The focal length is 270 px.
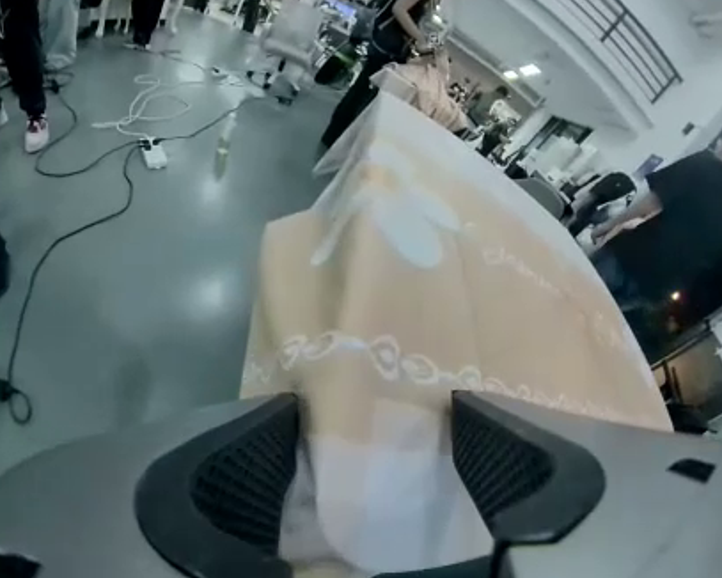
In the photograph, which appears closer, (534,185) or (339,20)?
(534,185)

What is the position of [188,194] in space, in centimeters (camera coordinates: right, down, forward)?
(-75.1, -39.9, 101.7)

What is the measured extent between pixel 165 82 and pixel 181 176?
1.154 metres

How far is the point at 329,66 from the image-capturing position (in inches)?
60.72

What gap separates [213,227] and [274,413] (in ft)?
3.689

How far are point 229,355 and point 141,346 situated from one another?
0.844 feet

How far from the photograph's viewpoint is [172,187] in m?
0.987

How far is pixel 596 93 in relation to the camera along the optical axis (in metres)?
2.556

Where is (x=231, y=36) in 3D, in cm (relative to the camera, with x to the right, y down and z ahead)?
(-195.4, -361.3, 274.7)

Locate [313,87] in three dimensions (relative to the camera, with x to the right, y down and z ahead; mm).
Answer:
(-604, -2391, 2693)

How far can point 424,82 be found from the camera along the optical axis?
3.862ft

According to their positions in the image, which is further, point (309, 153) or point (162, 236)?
point (309, 153)

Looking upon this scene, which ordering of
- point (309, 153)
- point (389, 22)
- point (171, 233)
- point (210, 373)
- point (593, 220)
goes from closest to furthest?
point (210, 373), point (171, 233), point (389, 22), point (309, 153), point (593, 220)

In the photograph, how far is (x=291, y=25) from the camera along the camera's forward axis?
6.206ft

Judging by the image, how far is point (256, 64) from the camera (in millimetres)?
2277

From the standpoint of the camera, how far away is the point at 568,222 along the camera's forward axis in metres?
2.937

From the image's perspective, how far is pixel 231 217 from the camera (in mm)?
1085

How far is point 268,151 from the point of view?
149.8cm

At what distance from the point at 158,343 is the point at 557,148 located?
580.7 cm

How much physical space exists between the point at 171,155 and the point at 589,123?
672.1cm

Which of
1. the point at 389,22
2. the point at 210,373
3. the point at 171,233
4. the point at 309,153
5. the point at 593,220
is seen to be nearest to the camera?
the point at 210,373

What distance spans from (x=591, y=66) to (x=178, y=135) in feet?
15.579
